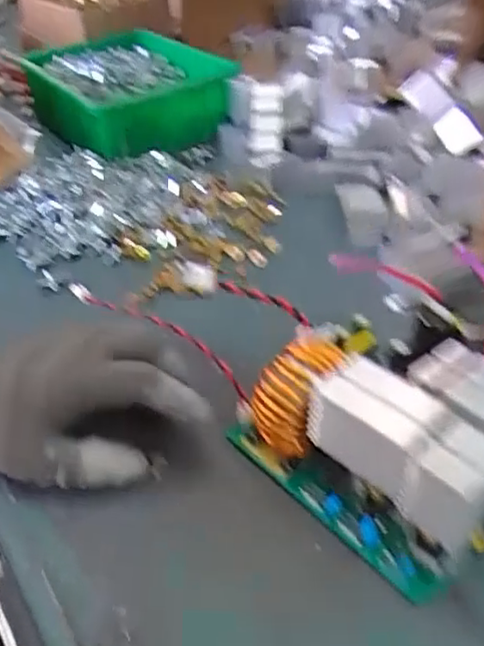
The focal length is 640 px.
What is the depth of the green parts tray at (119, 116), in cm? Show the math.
Opposite edges: (29, 91), (240, 69)
True span ≈ 24.2 cm
Span in the image = √((240 − 29)² + (91 − 69)²) = 212 px
Depth = focal length × true span ÷ span in the image = 640 × 24.2 ÷ 212 = 73.1 cm
